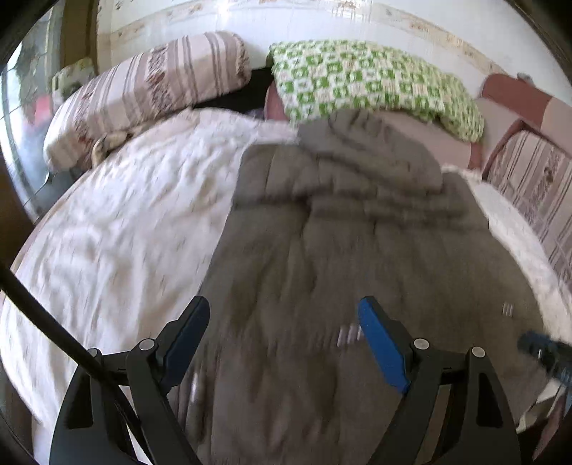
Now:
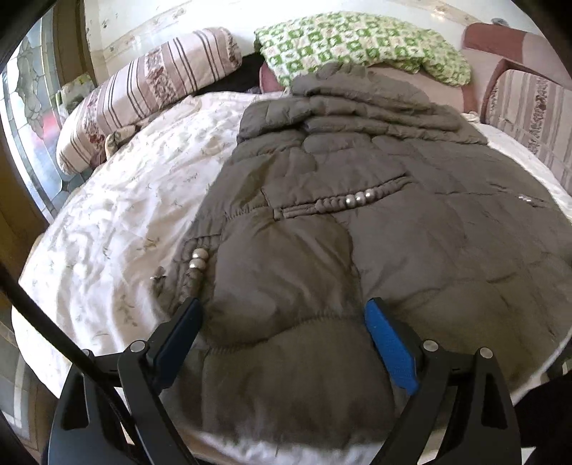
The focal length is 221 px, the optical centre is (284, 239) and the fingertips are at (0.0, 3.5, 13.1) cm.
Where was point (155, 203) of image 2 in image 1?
[142, 277]
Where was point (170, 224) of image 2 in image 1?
[159, 321]
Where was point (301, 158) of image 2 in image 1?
[300, 267]
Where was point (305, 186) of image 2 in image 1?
[299, 318]
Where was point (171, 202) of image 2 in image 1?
[159, 281]
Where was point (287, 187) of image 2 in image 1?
[282, 317]
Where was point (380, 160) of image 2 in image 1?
[379, 276]
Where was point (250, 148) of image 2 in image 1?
[245, 233]
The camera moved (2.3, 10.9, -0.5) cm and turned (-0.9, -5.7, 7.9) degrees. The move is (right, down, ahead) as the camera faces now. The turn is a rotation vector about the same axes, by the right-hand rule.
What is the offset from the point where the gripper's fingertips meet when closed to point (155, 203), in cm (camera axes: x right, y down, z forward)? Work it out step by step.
Match in image 1: (142, 277)
Lens distortion: too large to triangulate
Depth by eye ≈ 23.9 cm
Right of the camera ≈ -16.2 cm
Down from the camera ≈ -4.5 cm
From the fingertips = (right, down, depth) − fingertips = (-16.2, -4.5, 23.9) − (0.0, 3.5, 13.1) = (-16.2, -8.0, 10.8) cm
Between the fingers? no
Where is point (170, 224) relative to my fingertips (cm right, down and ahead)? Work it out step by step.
Match in image 1: (159, 321)
Lens distortion: too large to triangulate
Depth by eye ≈ 20.4 cm
Right of the camera ≈ -11.7 cm
Down from the camera ≈ -1.5 cm
From the fingertips = (right, down, depth) − fingertips = (-11.7, -1.5, 20.4) − (0.0, 3.5, 13.1) = (-11.7, -5.0, 7.3) cm
Between the fingers? no
